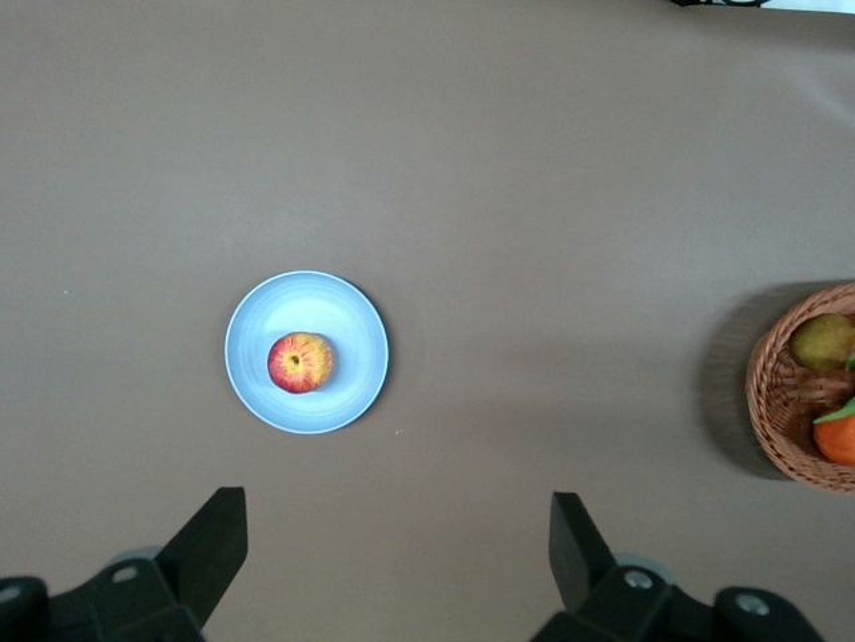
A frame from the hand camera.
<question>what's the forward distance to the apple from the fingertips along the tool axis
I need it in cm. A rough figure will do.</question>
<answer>43</answer>
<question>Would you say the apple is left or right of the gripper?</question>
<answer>left</answer>
